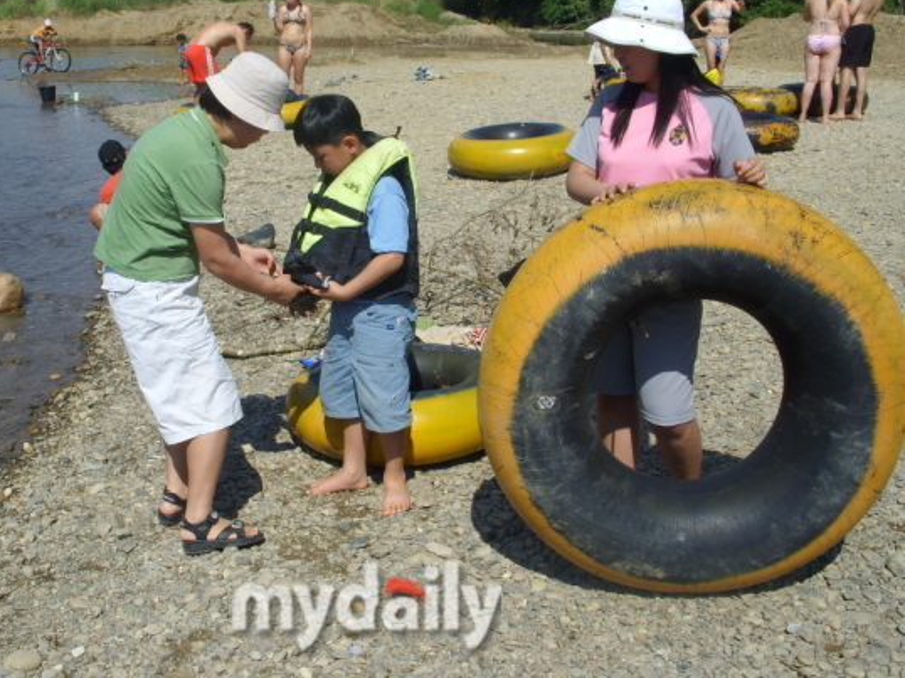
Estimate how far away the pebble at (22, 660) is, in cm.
330.7
